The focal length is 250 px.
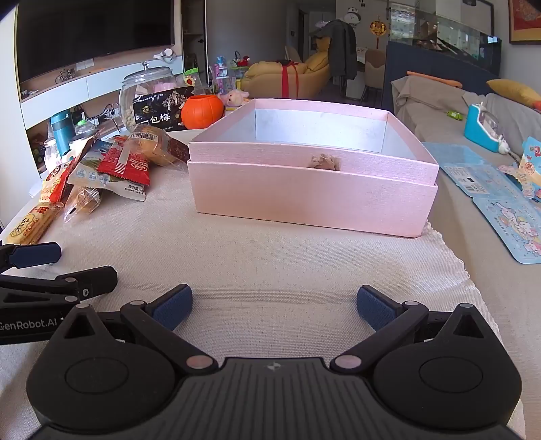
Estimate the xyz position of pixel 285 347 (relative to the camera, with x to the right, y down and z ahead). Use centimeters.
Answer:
(0.6, 6.2, 12.2)

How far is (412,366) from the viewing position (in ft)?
0.16

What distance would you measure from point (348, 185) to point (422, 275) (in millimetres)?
87

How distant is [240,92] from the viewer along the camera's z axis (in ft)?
3.58

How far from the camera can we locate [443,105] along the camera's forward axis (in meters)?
1.26

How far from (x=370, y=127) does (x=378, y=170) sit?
19.5 cm

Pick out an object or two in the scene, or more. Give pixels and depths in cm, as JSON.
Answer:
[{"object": "box", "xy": [311, 193], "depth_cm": 19.4}]

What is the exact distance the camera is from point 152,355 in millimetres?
52

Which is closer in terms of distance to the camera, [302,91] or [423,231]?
[423,231]

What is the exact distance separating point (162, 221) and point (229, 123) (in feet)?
0.43

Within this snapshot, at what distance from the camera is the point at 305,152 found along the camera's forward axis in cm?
18.0

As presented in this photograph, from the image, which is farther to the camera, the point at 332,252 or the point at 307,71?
the point at 307,71

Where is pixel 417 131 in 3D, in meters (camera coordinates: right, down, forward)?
(0.620, -0.420, 0.908)

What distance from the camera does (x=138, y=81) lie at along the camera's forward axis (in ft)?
2.48

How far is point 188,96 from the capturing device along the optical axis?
808 millimetres

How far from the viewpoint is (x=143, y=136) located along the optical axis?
26.4 cm

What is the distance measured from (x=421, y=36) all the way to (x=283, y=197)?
218.2 centimetres

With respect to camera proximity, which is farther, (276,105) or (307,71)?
(307,71)
